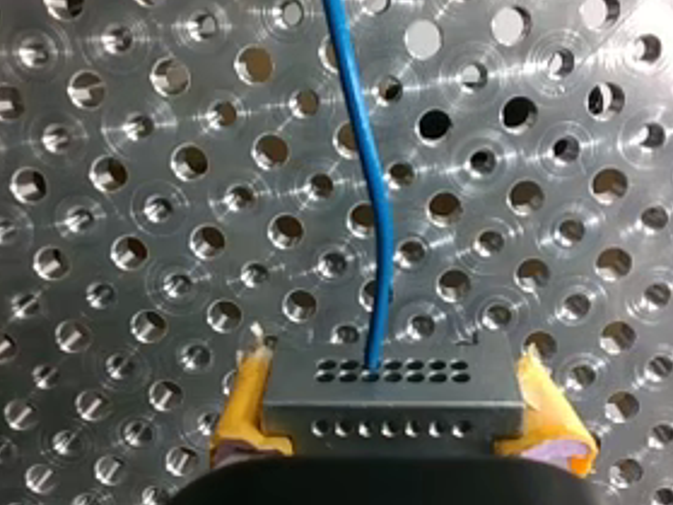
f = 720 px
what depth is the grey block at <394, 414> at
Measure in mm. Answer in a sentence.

The camera sees the grey block at <394, 414> at a depth of 113 millimeters.

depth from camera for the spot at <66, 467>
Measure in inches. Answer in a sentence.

The spot at <66, 467> sits 8.1 inches from the camera.

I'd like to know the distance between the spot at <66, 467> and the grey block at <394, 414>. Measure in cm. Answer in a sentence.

The grey block at <394, 414> lies at a distance from the spot at <66, 467> of about 12.9 centimeters.

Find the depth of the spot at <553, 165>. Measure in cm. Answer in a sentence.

The camera is separated from the spot at <553, 165> by 17.4 centimeters.

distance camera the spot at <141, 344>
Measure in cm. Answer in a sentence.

Measured from the camera, the spot at <141, 344> is 19.4 centimeters away.

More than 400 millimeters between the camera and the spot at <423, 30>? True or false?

False

